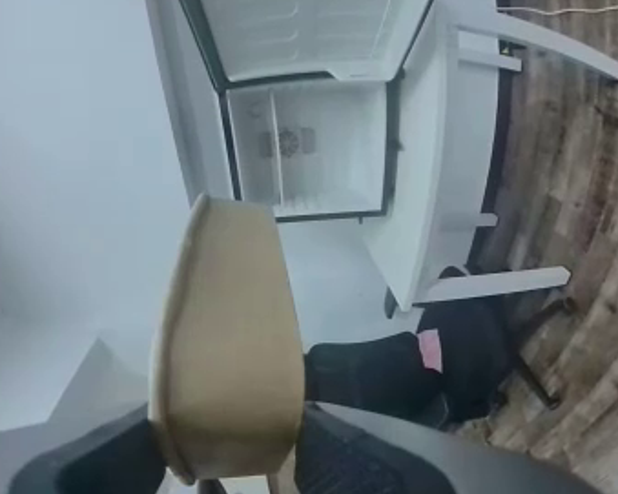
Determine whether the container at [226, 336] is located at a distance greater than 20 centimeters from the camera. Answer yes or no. no
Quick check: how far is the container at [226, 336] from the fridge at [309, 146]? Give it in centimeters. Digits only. 95.5
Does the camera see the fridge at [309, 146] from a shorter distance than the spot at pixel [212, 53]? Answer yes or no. no
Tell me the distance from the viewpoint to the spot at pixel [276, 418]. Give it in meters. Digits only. 0.091
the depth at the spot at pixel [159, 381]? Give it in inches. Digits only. 3.2
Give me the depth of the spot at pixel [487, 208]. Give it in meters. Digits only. 1.382
